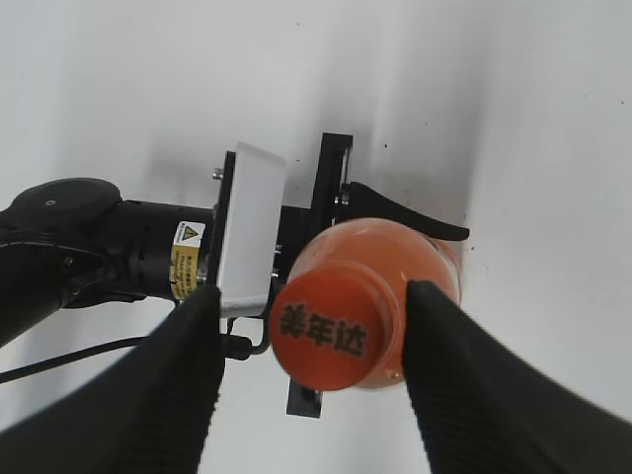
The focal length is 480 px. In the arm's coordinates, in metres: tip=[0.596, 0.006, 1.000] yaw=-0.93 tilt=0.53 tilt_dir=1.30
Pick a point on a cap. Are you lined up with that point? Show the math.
Cap: pixel (324, 332)
Going straight down, the gripper lands at: (314, 323)
Error right in the picture ≈ 0.005 m
Error up in the picture ≈ 0.000 m
Picture right, in the arm's axes = (cos(yaw), sin(yaw)) = (cos(-0.93), sin(-0.93)) = (0.598, -0.802)
Picture up, in the arm's axes = (-sin(yaw), cos(yaw)) = (0.802, 0.598)
Move = error right * picture right + error up * picture up = 0.005 * (0.598, -0.802) + 0.000 * (0.802, 0.598) = (0.003, -0.004) m
New position = tip + move = (0.596, 0.006) + (0.003, -0.004) = (0.599, 0.002) m
Distance to move = sqrt(0.003^2 + (-0.004)^2) = 0.005 m
Lined up (within 0.02 m)? 0.005 < 0.02, so yes
